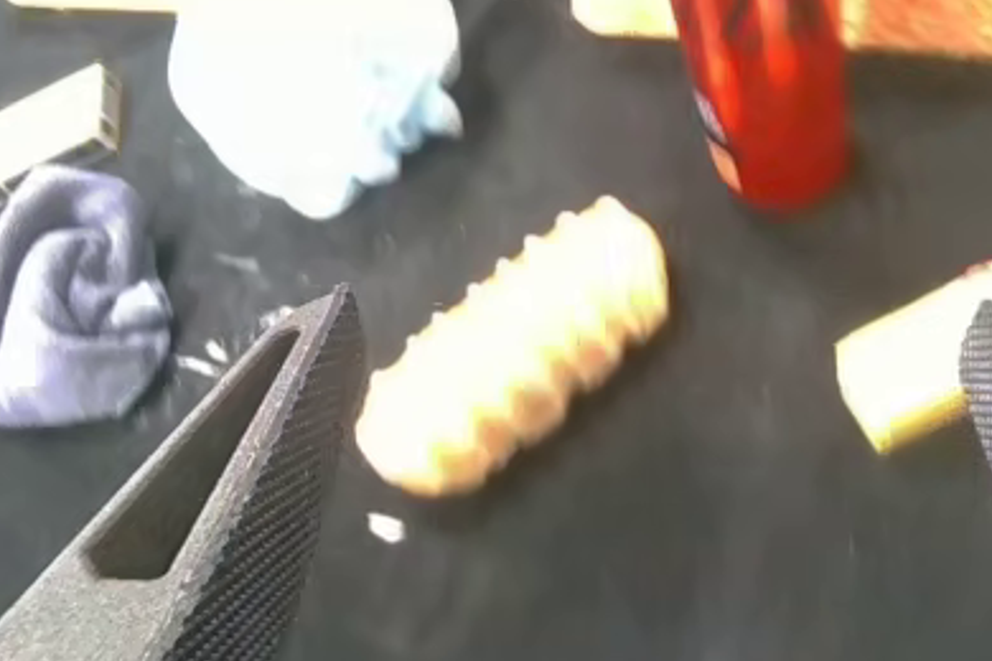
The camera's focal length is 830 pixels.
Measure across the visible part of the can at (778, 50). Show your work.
Actual size ≈ 5.4 cm
Edges: (685, 57), (842, 46)
Size in pixels = √((842 − 685)² + (57 − 46)²) = 157 px
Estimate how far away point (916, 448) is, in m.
0.28
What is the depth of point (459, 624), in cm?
31.6
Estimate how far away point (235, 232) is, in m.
0.45
